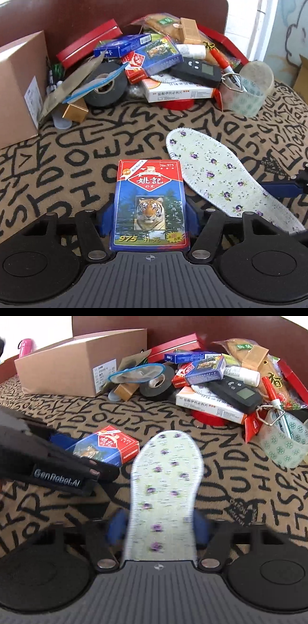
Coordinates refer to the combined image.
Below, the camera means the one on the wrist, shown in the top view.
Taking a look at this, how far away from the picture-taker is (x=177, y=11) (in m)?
0.369

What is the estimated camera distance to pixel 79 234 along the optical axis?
0.073 metres

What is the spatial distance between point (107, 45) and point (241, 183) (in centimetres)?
28.9

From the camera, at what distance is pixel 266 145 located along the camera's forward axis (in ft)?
0.758

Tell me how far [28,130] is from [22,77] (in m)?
0.071

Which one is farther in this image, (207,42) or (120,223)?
(207,42)

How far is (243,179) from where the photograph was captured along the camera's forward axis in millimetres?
179

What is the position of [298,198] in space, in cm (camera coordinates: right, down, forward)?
(18.6, 5.3, 16.4)

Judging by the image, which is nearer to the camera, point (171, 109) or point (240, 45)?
point (171, 109)

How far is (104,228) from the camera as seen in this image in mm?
97

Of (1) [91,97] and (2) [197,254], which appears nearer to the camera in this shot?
(2) [197,254]

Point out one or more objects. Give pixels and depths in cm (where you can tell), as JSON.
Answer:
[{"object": "clear printed tape roll", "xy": [250, 92]}, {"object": "brown panel", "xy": [94, 16], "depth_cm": 31.3}, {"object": "insole", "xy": [213, 171], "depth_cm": 18.6}, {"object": "patterned cloth", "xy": [46, 177], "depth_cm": 16.6}]

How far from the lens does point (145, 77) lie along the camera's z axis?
0.828ft

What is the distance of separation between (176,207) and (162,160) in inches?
1.89

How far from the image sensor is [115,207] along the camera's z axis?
0.129 meters

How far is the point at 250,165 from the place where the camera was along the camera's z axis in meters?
0.198

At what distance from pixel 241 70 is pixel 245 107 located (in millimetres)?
138

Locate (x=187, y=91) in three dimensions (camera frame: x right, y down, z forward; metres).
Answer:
(0.051, -0.094, 0.253)
